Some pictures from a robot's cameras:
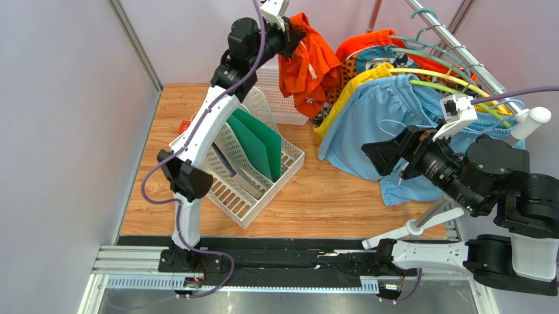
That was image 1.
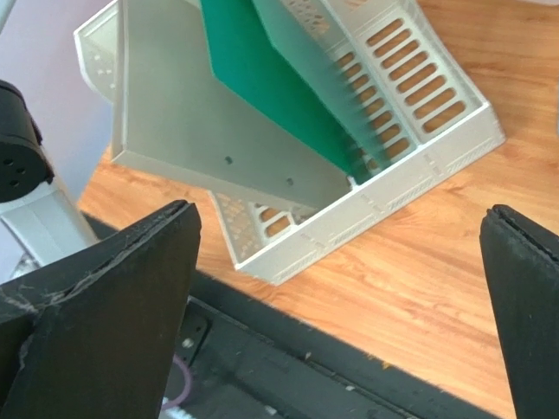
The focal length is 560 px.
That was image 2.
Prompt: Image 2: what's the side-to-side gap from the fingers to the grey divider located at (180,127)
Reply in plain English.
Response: Just about 14.2 cm to the left.

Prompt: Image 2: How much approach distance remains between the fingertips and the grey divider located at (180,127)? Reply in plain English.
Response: 25.6 cm.

